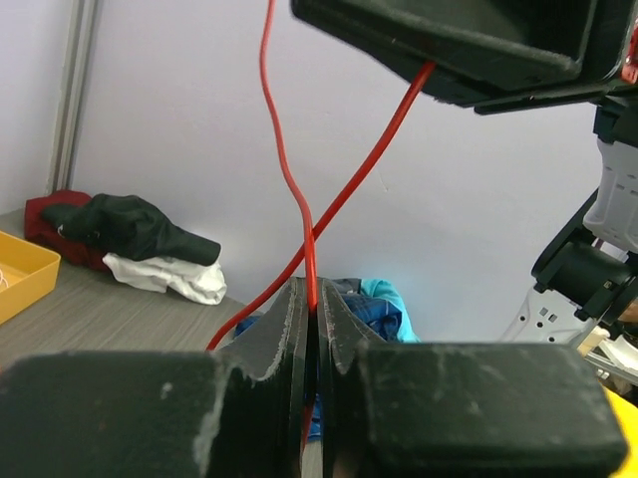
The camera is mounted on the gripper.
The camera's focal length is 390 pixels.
The camera sees pixel [618, 311] at a depth of 0.391 meters.
Along the camera's viewing axis, pixel [7, 245] is 0.576 meters out.
Pixel [476, 30] is at a depth of 0.111 meters.
Pixel [517, 130] lies at roughly 0.636 meters from the camera.
Straight-line distance, pixel [517, 130] to pixel [7, 245]: 0.813 meters.
